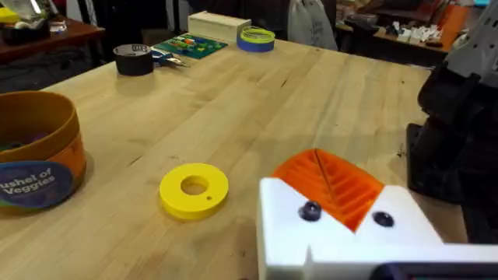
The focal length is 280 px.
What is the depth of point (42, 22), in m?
1.102
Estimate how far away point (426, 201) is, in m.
0.400
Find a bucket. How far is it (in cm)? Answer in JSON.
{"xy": [42, 152], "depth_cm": 29.5}
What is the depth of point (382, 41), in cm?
186.7
